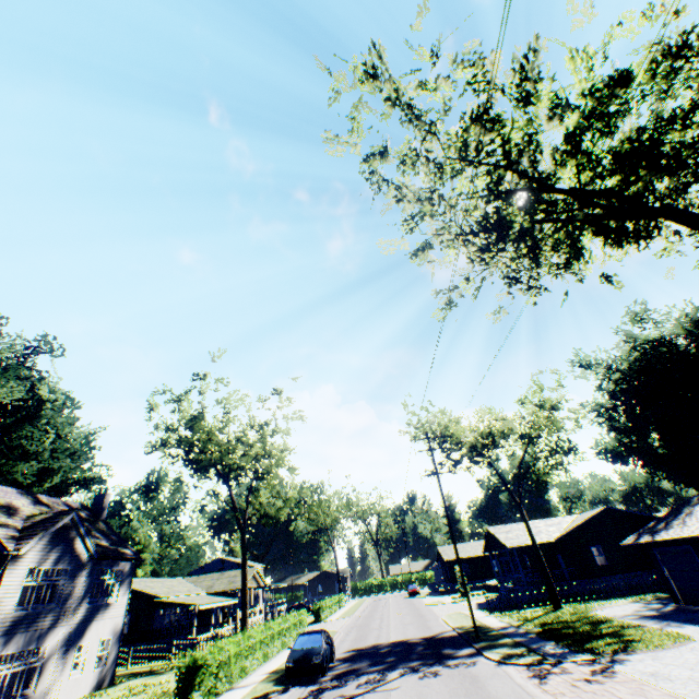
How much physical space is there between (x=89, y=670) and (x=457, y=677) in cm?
2186

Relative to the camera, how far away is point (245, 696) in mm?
15016

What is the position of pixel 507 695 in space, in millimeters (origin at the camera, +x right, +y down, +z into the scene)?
(5080, 11127, 11250)

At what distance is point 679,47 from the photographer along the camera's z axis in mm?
8664

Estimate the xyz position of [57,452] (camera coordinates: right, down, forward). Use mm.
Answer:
(-45532, 16085, 54469)

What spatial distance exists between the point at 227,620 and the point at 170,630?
14002 mm

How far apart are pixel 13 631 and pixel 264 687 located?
1268 centimetres

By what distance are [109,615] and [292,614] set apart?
13623 millimetres

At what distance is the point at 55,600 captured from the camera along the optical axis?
774 inches

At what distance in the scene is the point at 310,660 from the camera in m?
16.6

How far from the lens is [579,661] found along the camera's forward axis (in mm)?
13461

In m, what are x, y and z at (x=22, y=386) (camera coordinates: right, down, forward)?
(-40.33, 4.51, 43.09)

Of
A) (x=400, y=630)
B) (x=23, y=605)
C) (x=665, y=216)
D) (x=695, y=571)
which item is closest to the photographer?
(x=665, y=216)

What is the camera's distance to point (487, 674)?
13.6 metres

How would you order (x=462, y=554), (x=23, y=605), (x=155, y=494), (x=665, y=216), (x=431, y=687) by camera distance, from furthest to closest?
(x=155, y=494) > (x=462, y=554) > (x=23, y=605) > (x=431, y=687) > (x=665, y=216)

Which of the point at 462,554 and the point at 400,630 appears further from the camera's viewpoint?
the point at 462,554

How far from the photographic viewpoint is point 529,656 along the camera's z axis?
48.3 ft

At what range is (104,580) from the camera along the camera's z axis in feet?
75.2

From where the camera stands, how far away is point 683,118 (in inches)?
373

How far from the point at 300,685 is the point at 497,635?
37.1ft

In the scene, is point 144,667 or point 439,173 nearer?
point 439,173

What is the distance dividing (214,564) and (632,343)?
251 ft

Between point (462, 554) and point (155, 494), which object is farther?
point (155, 494)
